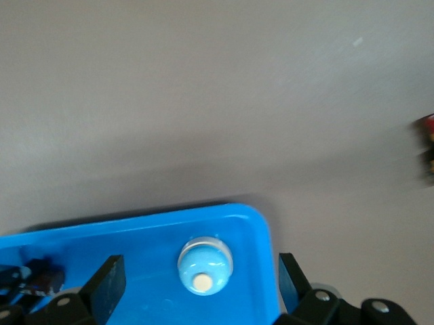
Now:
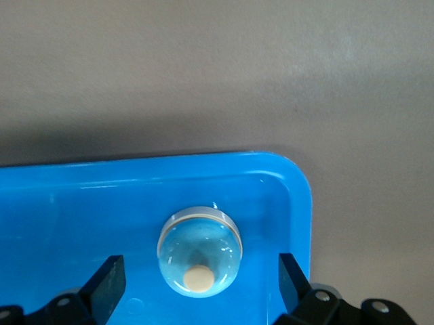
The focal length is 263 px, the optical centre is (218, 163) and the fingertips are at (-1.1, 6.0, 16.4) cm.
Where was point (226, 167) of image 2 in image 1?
[213, 214]
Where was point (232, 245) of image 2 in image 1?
[224, 261]
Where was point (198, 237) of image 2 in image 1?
[201, 256]
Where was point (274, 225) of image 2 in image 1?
[251, 247]
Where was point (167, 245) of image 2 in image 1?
[183, 262]
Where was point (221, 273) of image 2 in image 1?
[216, 278]
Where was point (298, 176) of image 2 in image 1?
[259, 217]
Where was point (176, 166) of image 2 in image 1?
[183, 216]
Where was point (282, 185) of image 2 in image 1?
[248, 223]
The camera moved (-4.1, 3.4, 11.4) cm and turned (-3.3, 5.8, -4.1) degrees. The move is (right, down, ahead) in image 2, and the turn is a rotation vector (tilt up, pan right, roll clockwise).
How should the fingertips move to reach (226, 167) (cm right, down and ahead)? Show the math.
Same point in image 1: (213, 214)
Lens distortion: small
Corrected for the turn = (213, 214) rotated by (3.3, -5.8, 4.1) degrees = (183, 197)
Shift in x = 183 - 226 = -43 px
Pixels from centre = 183 - 218 = -35 px
Depth = (focal length · move right - pixels from centre · move ahead) / shift = (263 · (-4.1) - (-35) · 11.4) / (-43) = (-1078.3 - (-399)) / (-43) = -679.3 / (-43) = 15.8 cm
Right of the camera = (x - centre x) · depth / focal length = (226 - 218) · 15.8 / 263 = 0.5 cm
Down from the camera = (y - centre y) · depth / focal length = (167 - 163) · 15.8 / 263 = 0.2 cm
Offset = (right, down, depth) - fingertips = (0.5, 0.2, 15.8) - (-1.1, 6.0, 16.4) = (1.6, -5.8, -0.6) cm
Would closing now pinch that exact spot? no
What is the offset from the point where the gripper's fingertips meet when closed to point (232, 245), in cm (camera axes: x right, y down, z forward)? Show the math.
Same point in image 1: (224, 261)
Lens distortion: small
Corrected for the turn = (224, 261) rotated by (3.3, -5.8, 4.1) degrees = (191, 244)
Shift in x = 191 - 232 = -41 px
Pixels from centre = 191 - 218 = -27 px
Depth = (focal length · move right - pixels from centre · move ahead) / shift = (263 · (-4.1) - (-27) · 11.4) / (-41) = (-1078.3 - (-307.8)) / (-41) = -770.5 / (-41) = 18.8 cm
Right of the camera = (x - centre x) · depth / focal length = (232 - 218) · 18.8 / 263 = 1.0 cm
Down from the camera = (y - centre y) · depth / focal length = (245 - 163) · 18.8 / 263 = 5.9 cm
Offset = (right, down, depth) - fingertips = (1.0, 5.9, 18.8) - (-1.1, 6.0, 16.4) = (2.1, -0.1, 2.4) cm
Would closing now pinch that exact spot? no
